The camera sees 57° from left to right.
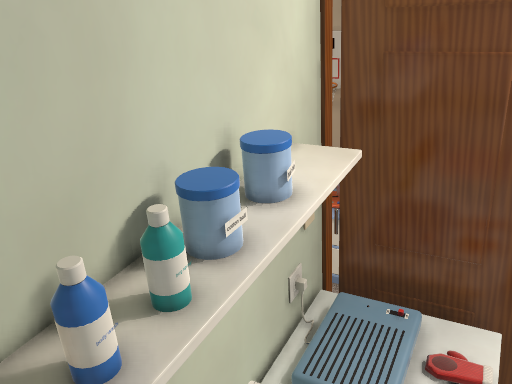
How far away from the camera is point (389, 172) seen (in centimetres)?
136.8

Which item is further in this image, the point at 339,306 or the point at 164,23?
the point at 339,306

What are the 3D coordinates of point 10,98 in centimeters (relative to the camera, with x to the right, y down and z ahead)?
(-25.7, -9.8, 49.3)

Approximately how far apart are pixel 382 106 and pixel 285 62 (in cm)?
36.9

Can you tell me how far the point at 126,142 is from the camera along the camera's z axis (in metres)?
0.66

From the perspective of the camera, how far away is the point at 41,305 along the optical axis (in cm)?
56.6

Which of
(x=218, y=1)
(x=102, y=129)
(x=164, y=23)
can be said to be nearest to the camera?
(x=102, y=129)

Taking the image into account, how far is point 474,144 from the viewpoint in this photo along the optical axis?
122.8cm

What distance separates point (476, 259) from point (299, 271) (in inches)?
20.07

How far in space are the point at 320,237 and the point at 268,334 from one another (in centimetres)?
38.6

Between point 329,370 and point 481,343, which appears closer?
point 329,370

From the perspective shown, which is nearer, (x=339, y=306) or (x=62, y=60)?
(x=62, y=60)

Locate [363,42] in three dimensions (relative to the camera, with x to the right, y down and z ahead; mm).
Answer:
(288, -400, 1262)

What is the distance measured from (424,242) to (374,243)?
0.15 m

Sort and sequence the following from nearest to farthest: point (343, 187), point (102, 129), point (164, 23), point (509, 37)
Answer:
point (102, 129) < point (164, 23) < point (509, 37) < point (343, 187)

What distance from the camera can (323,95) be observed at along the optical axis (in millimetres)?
1297

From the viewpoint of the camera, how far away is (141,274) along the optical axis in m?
0.67

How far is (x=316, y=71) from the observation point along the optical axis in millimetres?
1248

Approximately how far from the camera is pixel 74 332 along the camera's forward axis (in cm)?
45.4

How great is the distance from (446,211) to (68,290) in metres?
1.14

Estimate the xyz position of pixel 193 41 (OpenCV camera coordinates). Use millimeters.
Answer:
(-101, -242, 758)

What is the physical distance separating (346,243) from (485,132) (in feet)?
1.79

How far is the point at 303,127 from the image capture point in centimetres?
122.2
